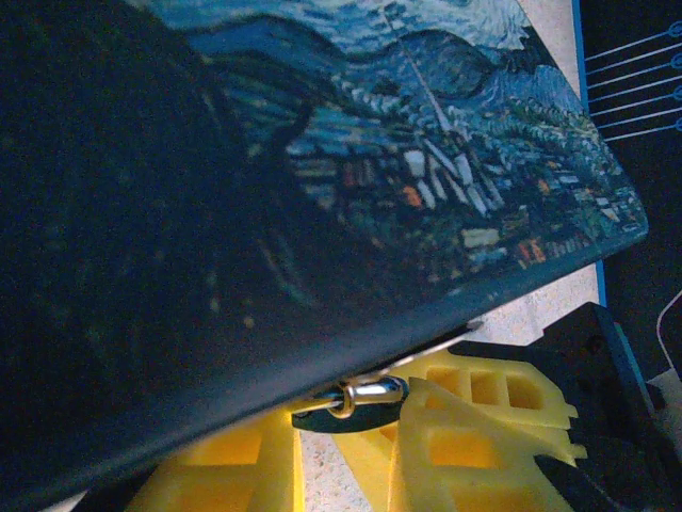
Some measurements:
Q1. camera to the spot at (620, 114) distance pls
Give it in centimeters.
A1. Approx. 53.2 centimeters

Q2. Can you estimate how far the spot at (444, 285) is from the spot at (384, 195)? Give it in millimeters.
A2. Approx. 16 millimeters

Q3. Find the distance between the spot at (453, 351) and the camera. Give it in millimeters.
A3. Approx. 130 millimeters

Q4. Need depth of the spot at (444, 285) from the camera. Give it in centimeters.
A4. Approx. 6.1 centimeters

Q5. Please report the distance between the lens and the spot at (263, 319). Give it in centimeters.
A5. Approx. 4.8 centimeters

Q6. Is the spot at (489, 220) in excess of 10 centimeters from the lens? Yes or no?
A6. No

